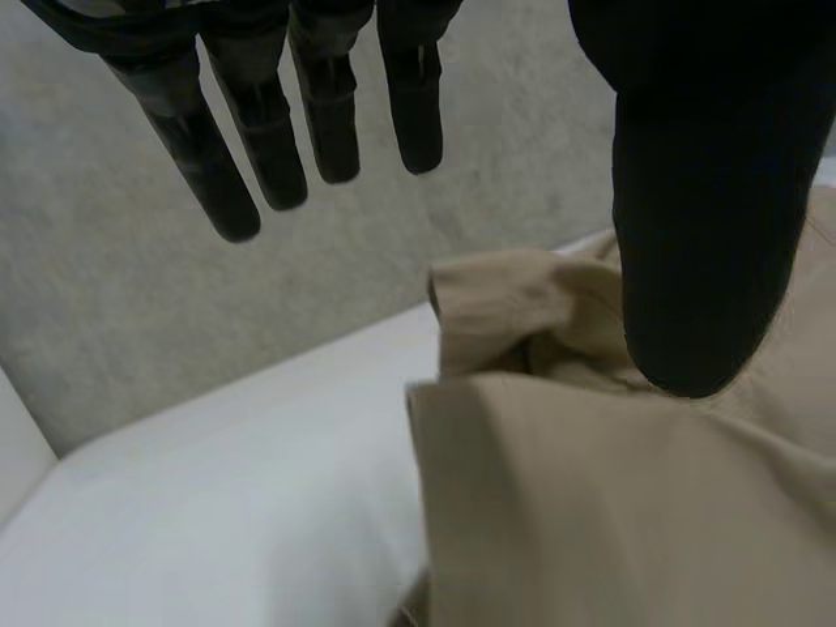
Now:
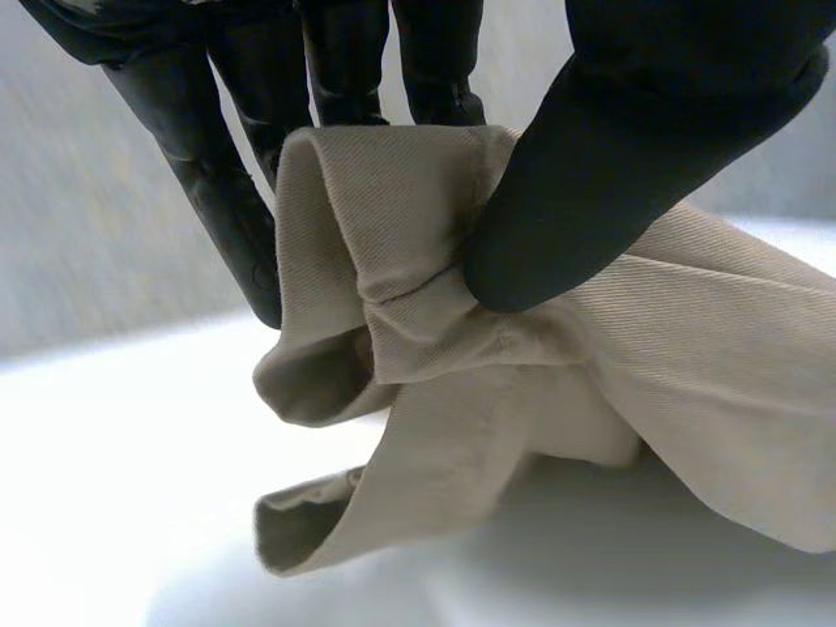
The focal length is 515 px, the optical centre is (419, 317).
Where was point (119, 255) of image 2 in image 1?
[222, 304]
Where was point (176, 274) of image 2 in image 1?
[272, 313]
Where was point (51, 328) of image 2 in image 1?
[178, 377]
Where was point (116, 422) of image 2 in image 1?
[261, 448]
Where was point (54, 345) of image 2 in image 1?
[183, 391]
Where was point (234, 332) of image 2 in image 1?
[331, 355]
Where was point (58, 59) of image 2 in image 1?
[149, 149]
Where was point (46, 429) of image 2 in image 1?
[206, 462]
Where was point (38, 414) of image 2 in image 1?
[194, 451]
